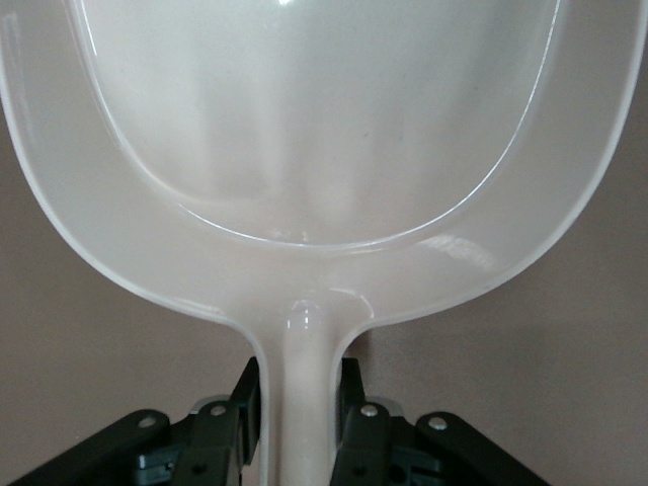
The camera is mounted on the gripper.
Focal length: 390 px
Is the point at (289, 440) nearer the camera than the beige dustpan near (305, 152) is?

yes

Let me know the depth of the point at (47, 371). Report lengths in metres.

0.235 m

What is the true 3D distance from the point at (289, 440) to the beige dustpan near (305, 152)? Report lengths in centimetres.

11.9 cm

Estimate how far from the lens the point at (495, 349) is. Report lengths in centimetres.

20.5 cm

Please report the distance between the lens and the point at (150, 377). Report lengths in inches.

9.0 in

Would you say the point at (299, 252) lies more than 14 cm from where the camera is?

yes

